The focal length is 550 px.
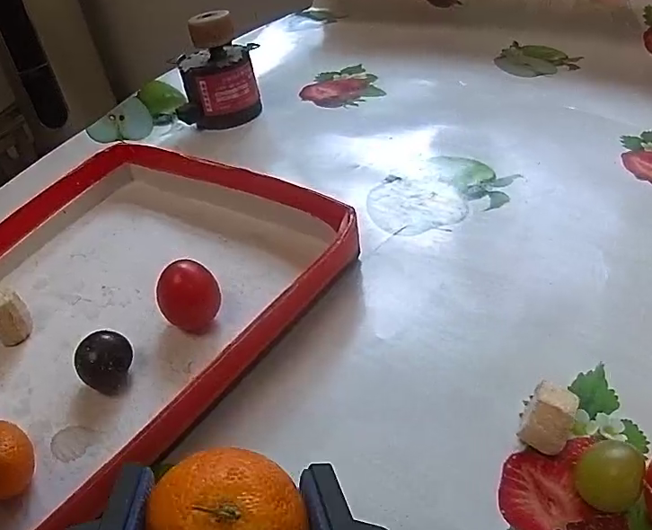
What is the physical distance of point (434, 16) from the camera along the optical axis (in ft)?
1.85

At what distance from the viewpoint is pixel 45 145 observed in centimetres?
189.9

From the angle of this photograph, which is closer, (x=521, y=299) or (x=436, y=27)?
(x=521, y=299)

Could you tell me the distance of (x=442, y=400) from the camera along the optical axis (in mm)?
219

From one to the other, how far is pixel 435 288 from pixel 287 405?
0.308 feet

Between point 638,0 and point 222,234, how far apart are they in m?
0.50

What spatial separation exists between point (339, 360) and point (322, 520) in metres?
0.15

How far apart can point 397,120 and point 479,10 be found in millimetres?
255

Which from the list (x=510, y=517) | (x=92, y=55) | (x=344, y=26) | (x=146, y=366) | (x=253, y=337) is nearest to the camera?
(x=510, y=517)

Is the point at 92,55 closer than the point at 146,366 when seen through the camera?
No

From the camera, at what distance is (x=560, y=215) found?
0.988 ft

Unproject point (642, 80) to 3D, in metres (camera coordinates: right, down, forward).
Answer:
(0.306, -0.180, 0.443)

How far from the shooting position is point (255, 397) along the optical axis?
23.0cm

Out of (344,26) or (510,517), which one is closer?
(510,517)

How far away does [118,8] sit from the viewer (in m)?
1.84

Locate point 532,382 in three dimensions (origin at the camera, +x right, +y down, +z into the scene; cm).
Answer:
(8.9, 4.7, 22.1)

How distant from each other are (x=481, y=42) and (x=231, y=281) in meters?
0.40

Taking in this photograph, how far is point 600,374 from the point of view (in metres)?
0.22

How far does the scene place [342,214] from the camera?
10.92 inches

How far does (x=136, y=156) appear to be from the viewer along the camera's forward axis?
365 millimetres

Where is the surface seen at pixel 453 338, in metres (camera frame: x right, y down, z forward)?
(0.058, 0.031, 0.244)

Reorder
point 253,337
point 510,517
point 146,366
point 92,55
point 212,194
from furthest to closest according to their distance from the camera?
point 92,55 > point 212,194 > point 146,366 > point 253,337 > point 510,517

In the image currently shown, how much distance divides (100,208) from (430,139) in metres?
0.23
